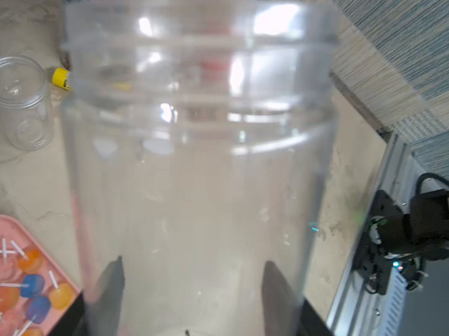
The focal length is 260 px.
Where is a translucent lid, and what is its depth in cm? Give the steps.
Position in the image: (14, 74)
Edge pixels: (12, 56), (19, 107)
Apparent size = sqrt((19 - 12)^2 + (107 - 56)^2) = 51 px
True size ≈ 4.9 cm
Depth = focal length * true size / apparent size = 260 * 4.9 / 51 = 25.0 cm
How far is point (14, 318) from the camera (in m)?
0.26
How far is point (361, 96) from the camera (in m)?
0.69
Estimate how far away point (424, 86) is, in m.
0.59
